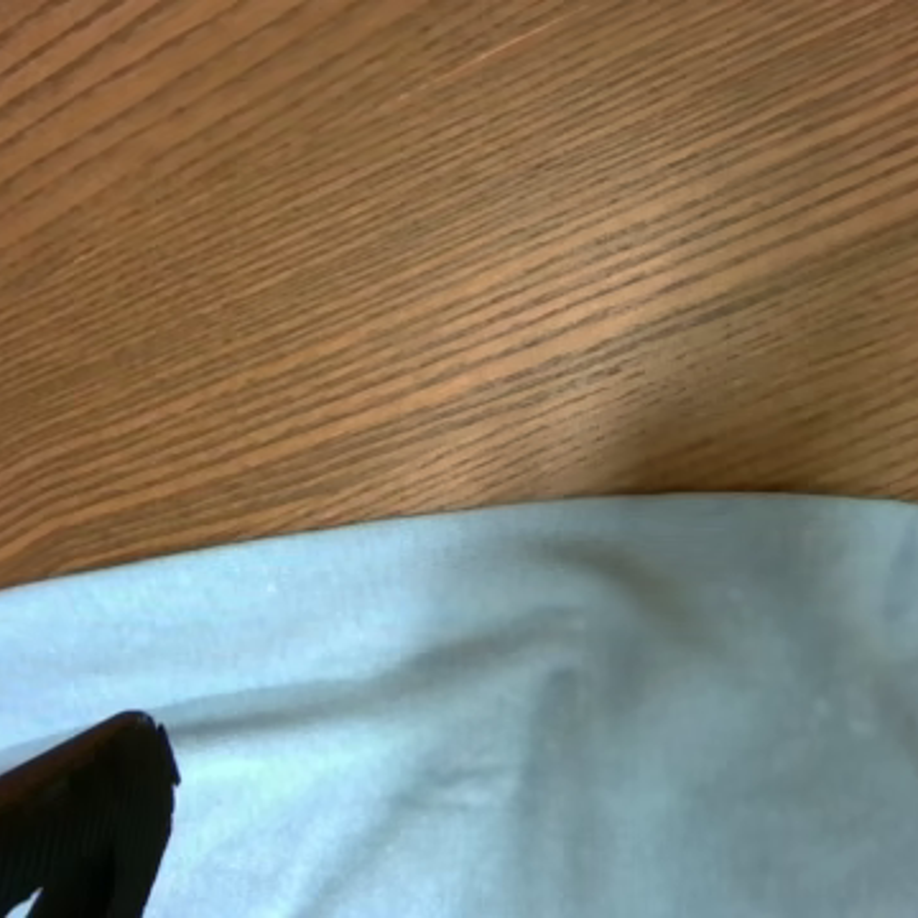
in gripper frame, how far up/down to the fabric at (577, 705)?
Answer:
8.4 centimeters down
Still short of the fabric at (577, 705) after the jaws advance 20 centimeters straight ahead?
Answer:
no
